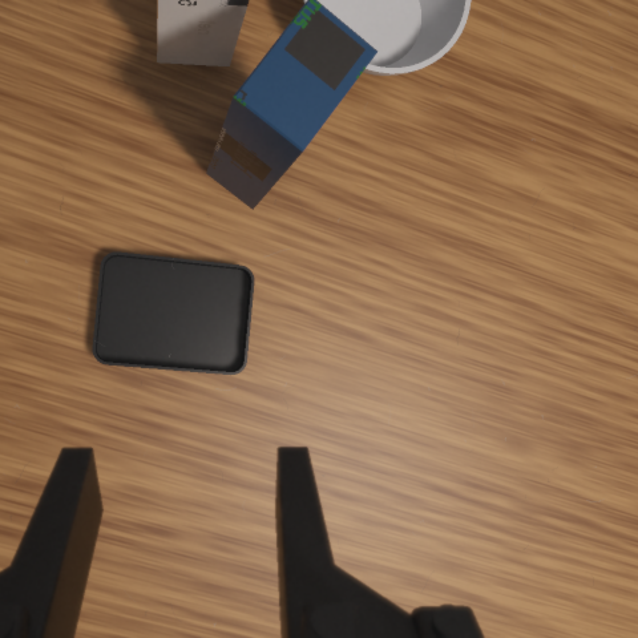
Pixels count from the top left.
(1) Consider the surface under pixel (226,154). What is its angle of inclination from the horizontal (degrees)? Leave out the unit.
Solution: 90
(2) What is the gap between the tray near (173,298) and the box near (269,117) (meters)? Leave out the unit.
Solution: 0.034
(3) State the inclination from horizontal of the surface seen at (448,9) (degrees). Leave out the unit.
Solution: 70
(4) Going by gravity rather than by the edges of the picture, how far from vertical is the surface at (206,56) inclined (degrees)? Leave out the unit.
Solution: 0
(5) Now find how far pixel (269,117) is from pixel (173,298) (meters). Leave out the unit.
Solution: 0.148
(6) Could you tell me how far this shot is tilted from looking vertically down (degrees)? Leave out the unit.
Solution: 14
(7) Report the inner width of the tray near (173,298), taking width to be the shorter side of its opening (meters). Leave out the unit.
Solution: 0.058
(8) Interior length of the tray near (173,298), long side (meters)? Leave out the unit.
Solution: 0.081
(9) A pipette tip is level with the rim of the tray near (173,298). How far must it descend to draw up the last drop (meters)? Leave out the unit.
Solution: 0.010
